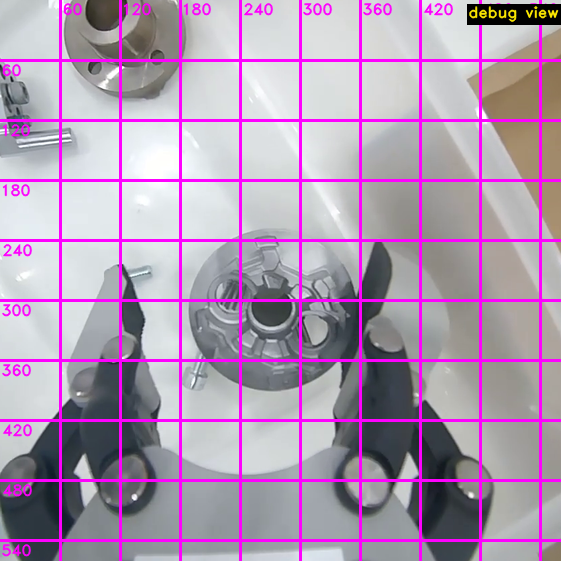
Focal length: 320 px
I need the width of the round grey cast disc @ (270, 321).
56 millimeters
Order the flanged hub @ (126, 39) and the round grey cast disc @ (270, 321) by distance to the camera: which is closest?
the round grey cast disc
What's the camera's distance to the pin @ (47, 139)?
151 millimeters
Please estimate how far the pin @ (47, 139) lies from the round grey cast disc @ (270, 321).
137 millimeters
